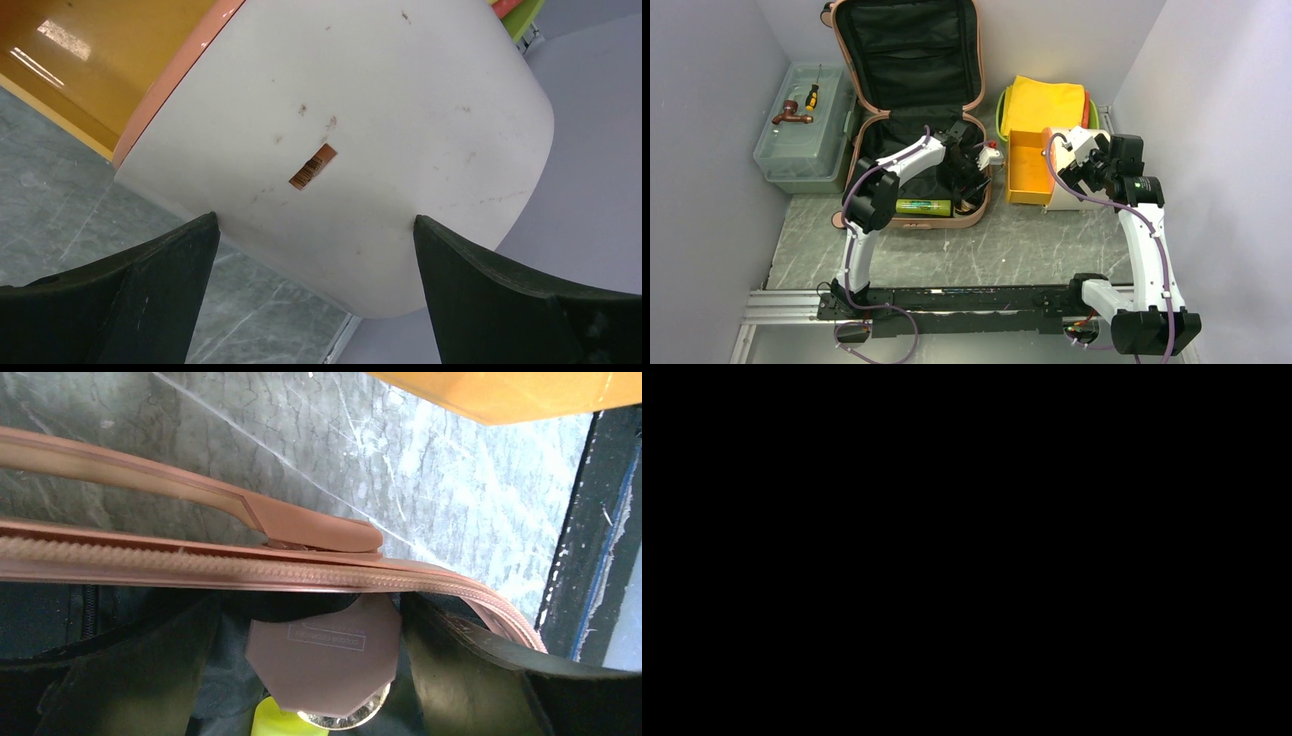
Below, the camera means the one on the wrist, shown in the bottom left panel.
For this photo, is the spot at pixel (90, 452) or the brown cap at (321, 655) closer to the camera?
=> The spot at pixel (90, 452).
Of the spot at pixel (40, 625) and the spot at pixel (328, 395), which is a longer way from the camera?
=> The spot at pixel (328, 395).
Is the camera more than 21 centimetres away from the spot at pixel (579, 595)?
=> Yes.
